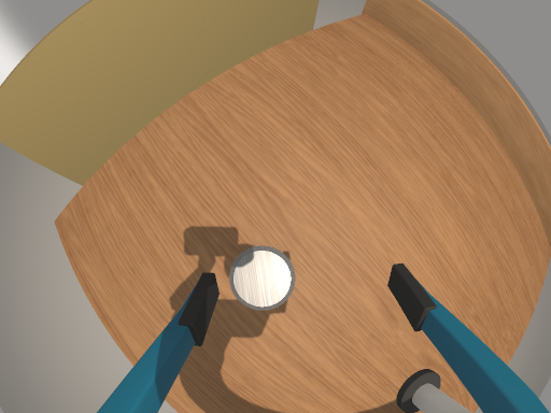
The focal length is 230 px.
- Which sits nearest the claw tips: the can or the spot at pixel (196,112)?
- The can.
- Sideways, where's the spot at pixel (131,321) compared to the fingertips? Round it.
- Roughly 0.24 m to the left for the spot at pixel (131,321).
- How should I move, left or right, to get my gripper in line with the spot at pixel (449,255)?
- I'd say right.
